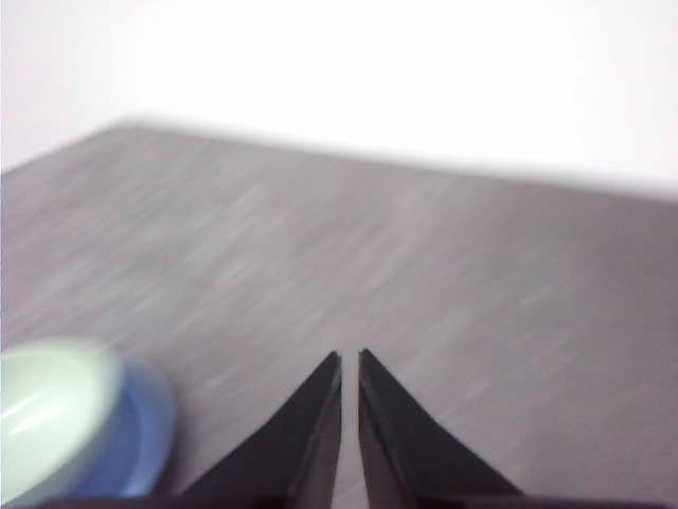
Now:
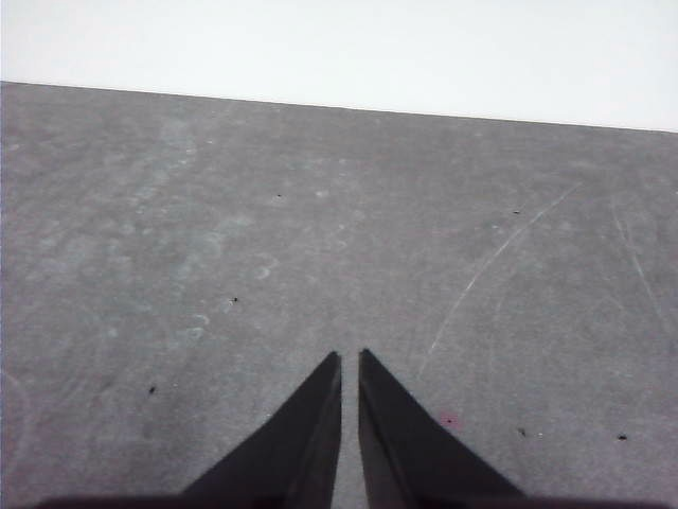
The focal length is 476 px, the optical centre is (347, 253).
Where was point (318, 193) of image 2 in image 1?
[537, 289]
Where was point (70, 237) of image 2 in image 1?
[328, 313]
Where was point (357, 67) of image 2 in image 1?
[587, 141]
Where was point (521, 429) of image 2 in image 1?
out of view
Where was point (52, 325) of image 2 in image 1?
hidden
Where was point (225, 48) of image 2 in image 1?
[454, 121]
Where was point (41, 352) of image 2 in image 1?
hidden
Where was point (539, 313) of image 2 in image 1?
out of view
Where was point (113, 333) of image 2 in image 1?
hidden
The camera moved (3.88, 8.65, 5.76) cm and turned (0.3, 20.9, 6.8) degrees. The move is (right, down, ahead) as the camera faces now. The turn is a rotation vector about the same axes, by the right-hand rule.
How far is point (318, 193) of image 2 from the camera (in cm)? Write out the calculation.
Same point in image 1: (537, 289)
Lens distortion: small
With the camera's turn undone = (537, 289) rotated by (-0.3, -20.9, -6.8) degrees = (357, 278)
Shift in y = 278 − 193 = 85 px
Pixels from centre = 278 − 253 = 25 px
Depth = (focal length × move down − pixels from centre × move ahead) / shift = (476 × 8.65 − 25 × 5.76) / 85 = (4117.4 − 144) / 85 = 3973.4 / 85 = 46.7 cm
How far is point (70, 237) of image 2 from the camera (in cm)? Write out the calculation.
Same point in image 1: (328, 313)
Lens distortion: small
With the camera's turn undone = (328, 313) rotated by (-0.3, -20.9, -6.8) degrees = (152, 334)
Shift in y = 334 − 237 = 97 px
Pixels from centre = 334 − 253 = 81 px
Depth = (focal length × move down − pixels from centre × move ahead) / shift = (476 × 8.65 − 81 × 5.76) / 97 = (4117.4 − 466.56) / 97 = 3650.84 / 97 = 37.6 cm
